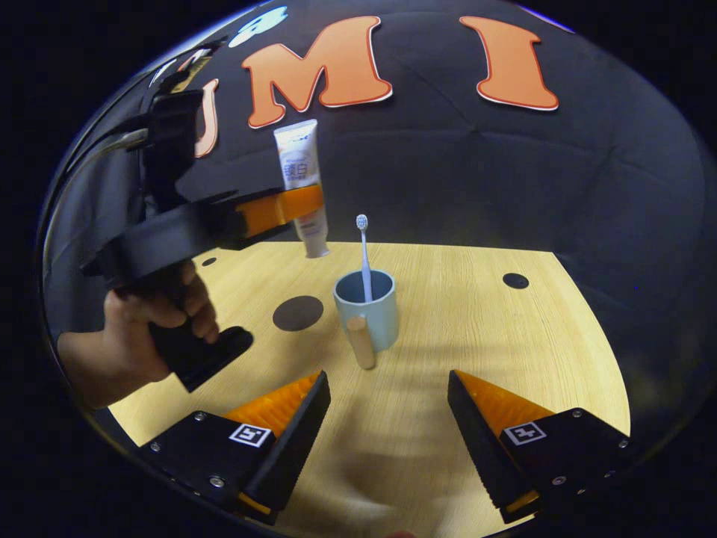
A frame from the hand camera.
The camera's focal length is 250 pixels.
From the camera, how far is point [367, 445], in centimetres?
18.5cm.
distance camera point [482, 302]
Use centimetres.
35.9cm.
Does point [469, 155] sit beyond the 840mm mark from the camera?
No.
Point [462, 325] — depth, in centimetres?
32.4cm.
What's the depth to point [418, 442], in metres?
0.179m.
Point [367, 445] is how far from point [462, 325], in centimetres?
23.4cm.
